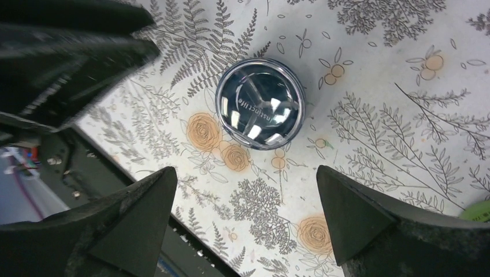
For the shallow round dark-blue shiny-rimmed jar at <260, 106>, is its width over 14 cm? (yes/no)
No
